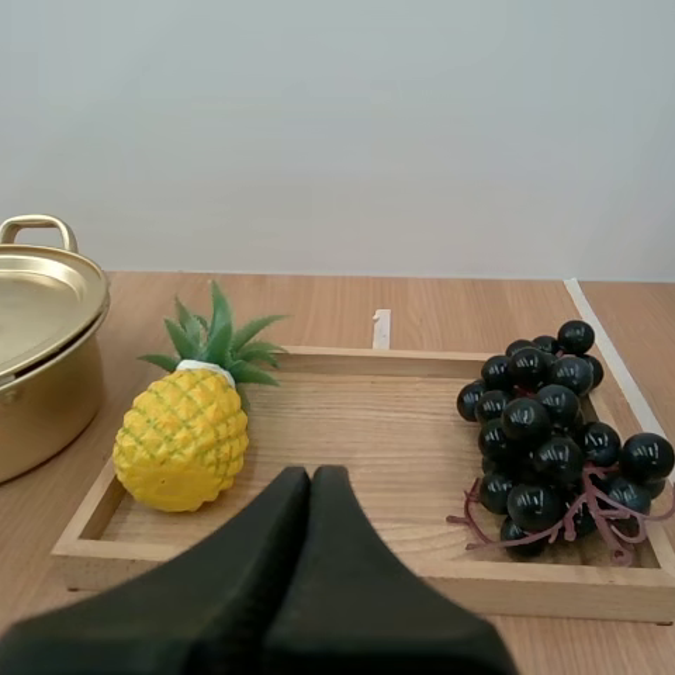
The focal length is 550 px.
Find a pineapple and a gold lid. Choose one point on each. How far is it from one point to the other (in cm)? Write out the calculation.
Pineapple: at (182, 442), depth ≈ 22.8 cm
Gold lid: at (35, 296), depth ≈ 30.9 cm
Difference in the image plane ≈ 13.2 cm
Depth difference = 30.9 − 22.8 = 8.1 cm
Total distance = √(difference in the image plane² + depth difference²) = √(13.2² + 8.1²) = 15.5 cm
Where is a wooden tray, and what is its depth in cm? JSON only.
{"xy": [373, 411], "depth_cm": 32.2}
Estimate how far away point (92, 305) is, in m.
0.296
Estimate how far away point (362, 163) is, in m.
0.429
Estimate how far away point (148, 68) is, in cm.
39.6
